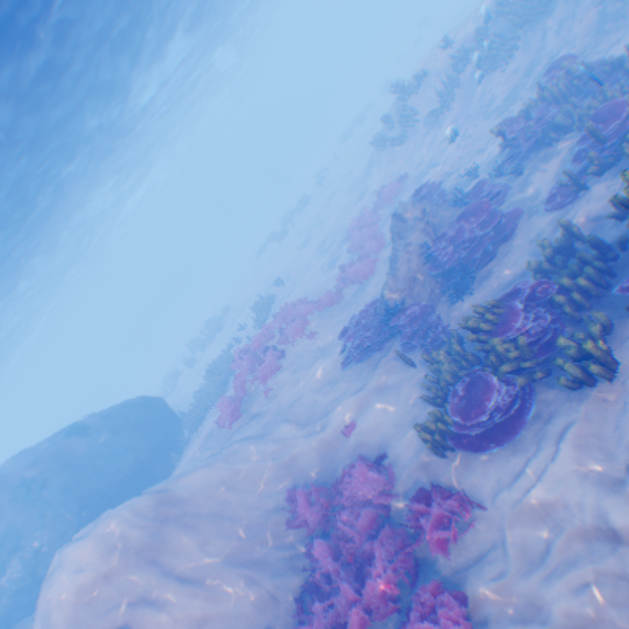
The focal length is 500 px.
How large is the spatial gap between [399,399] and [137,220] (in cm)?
6672

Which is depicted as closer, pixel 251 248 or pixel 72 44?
pixel 72 44

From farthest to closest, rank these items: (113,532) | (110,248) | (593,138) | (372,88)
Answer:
(110,248) → (372,88) → (593,138) → (113,532)

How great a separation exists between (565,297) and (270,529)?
7522 millimetres

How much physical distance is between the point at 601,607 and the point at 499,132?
12.0 m

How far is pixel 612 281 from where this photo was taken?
9.09m

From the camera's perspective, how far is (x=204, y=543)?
10207mm

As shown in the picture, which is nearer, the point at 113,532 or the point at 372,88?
the point at 113,532

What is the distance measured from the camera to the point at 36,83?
53.2 feet

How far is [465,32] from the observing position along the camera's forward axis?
2309cm

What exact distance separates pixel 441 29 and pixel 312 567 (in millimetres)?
43575

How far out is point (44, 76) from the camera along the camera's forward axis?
53.7 feet

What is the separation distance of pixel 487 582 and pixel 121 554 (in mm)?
7121

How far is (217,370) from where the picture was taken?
25.1m

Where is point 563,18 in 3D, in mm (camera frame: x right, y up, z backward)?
(8098, 9675, -18366)

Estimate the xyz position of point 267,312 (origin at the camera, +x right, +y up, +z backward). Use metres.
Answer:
(-2.63, -0.03, -26.70)

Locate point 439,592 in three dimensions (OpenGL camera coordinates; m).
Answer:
(1.80, -4.07, -7.21)

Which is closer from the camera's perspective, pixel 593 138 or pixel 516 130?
pixel 593 138

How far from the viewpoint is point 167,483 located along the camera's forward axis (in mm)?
11982

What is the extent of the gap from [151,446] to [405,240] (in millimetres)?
14302

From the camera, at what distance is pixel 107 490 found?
62.7 ft

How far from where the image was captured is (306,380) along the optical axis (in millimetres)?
16058

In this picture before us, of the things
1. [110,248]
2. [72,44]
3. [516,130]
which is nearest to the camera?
[516,130]
